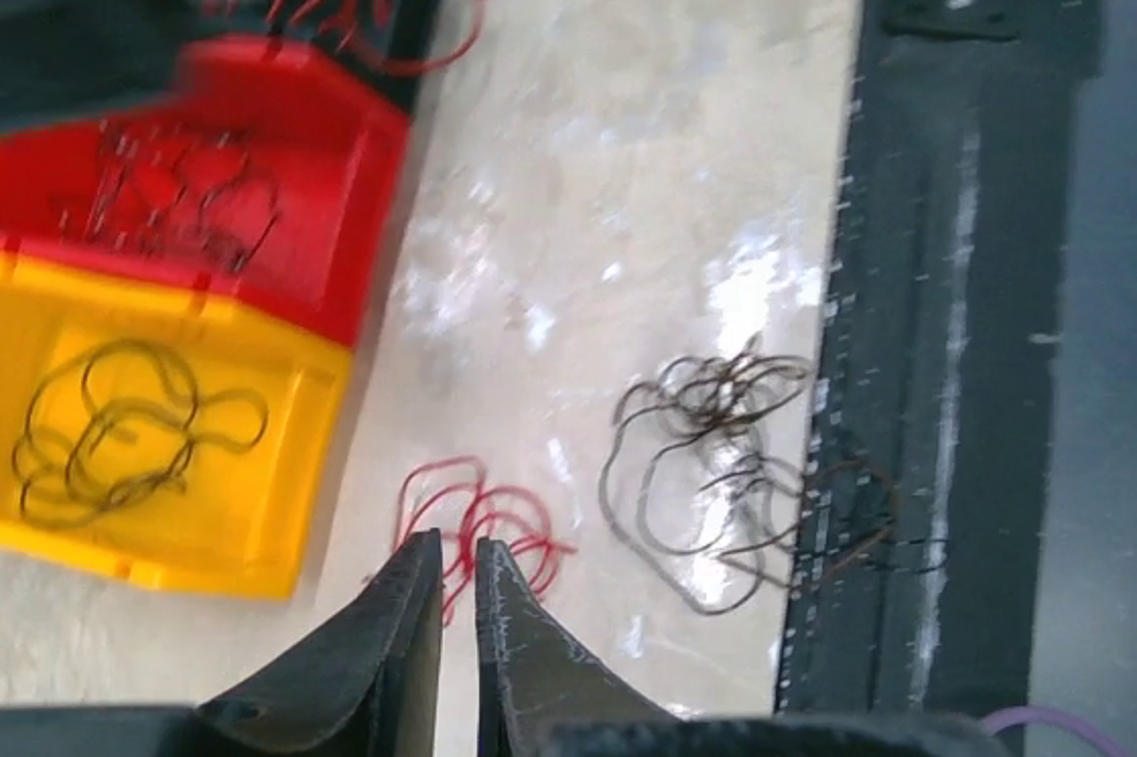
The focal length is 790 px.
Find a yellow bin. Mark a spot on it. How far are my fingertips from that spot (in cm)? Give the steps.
Where the fingertips would meet: at (456, 551), depth ~ 14.8 cm
Yellow bin: at (118, 429), depth ~ 40.1 cm
Ahead = object depth - fingertip depth = 40.1 - 14.8 = 25.3 cm
Right of the fingertips ~ -18.6 cm
Down from the fingertips ~ -2.0 cm
Total distance = sqrt(ahead**2 + right**2 + down**2) = sqrt(25.3**2 + (-18.6)**2 + (-2.0)**2) = 31.5 cm
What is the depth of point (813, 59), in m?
0.42
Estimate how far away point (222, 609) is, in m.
0.39
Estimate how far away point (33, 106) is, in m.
0.16
